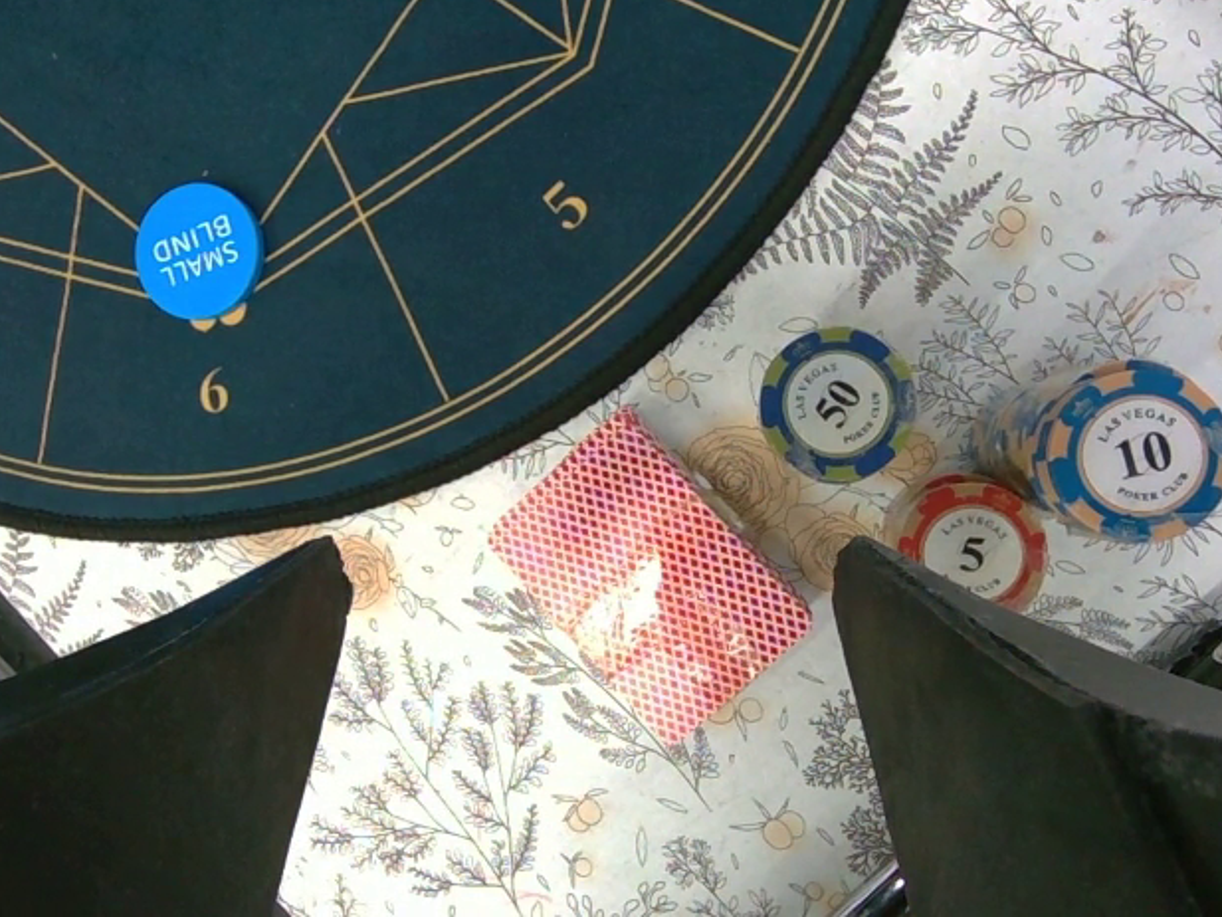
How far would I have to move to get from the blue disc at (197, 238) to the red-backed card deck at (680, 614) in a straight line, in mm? ~222 millimeters
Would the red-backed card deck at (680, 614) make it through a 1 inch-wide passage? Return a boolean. false
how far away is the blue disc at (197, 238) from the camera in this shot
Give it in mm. Estimated at 315 millimeters.
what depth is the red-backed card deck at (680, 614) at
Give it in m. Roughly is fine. The red-backed card deck at (680, 614) sits about 0.28 meters away.
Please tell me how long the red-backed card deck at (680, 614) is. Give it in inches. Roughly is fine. That's around 4 inches.
